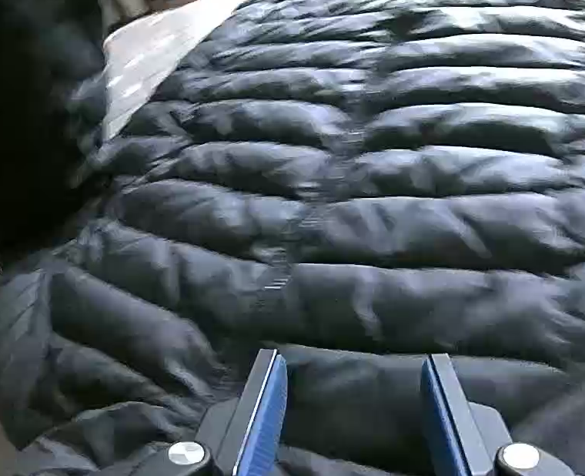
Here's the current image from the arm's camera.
camera distance: the spot at pixel (151, 424) less than the spot at pixel (299, 53)? (yes/no) yes
Please verify whether the lens is less than 30 centimeters from the spot at pixel (563, 175). (yes/no) yes
If I'm looking through this camera, how far away is the spot at pixel (228, 85) (centimetres)? 37.6
